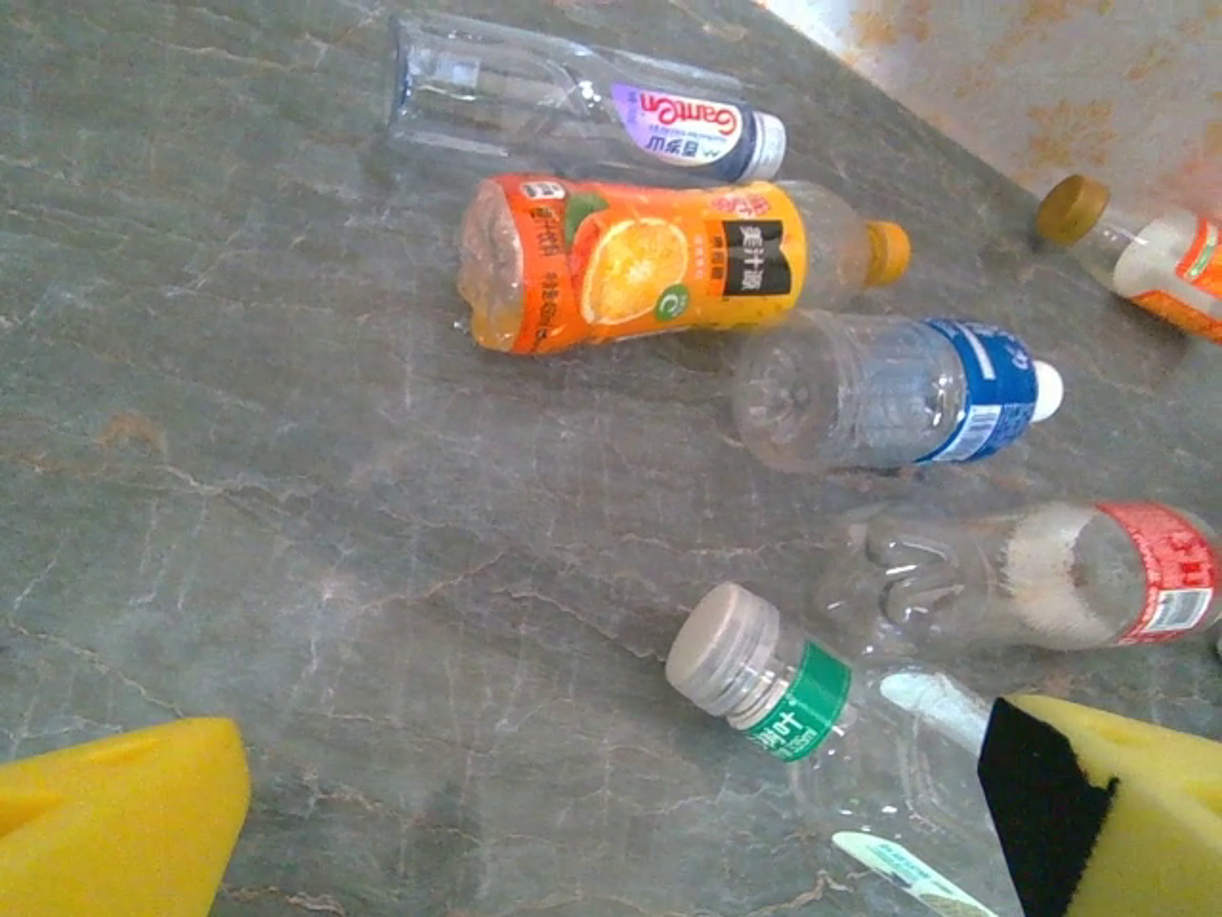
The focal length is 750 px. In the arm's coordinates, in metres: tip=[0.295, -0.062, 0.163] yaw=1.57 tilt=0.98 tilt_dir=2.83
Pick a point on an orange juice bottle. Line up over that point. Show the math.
Orange juice bottle: at (569, 262)
Where the gripper would land: (405, 794)
Error right in the image ~ 0.026 m
Error up in the image ~ 0.160 m
Image right, in the arm's axes = (cos(yaw), sin(yaw)) = (cos(1.57), sin(1.57)) = (0.001, 1.000)
Image up, in the arm's axes = (-sin(yaw), cos(yaw)) = (-1.000, 0.001)
Move = error right * image right + error up * image up = 0.026 * (0.001, 1.000) + 0.160 * (-1.000, 0.001) = (-0.160, 0.026) m
Goal = tip + move = (0.295, -0.062) + (-0.160, 0.026) = (0.135, -0.036) m
Length of the move = sqrt((-0.160)**2 + 0.026**2) = 0.162 m
Lined up to begin with (within 0.02 m)? 0.162 >= 0.02, so no
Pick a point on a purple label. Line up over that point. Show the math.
Purple label: at (676, 128)
Where the gripper would land: (405, 794)
Error right in the image ~ 0.076 m
Error up in the image ~ 0.256 m
Image right, in the arm's axes = (cos(yaw), sin(yaw)) = (cos(1.57), sin(1.57)) = (0.001, 1.000)
Image up, in the arm's axes = (-sin(yaw), cos(yaw)) = (-1.000, 0.001)
Move = error right * image right + error up * image up = 0.076 * (0.001, 1.000) + 0.256 * (-1.000, 0.001) = (-0.256, 0.076) m
Goal = tip + move = (0.295, -0.062) + (-0.256, 0.076) = (0.039, 0.014) m
Length of the move = sqrt((-0.256)**2 + 0.076**2) = 0.267 m
Lined up to begin with (within 0.02 m)? 0.267 >= 0.02, so no
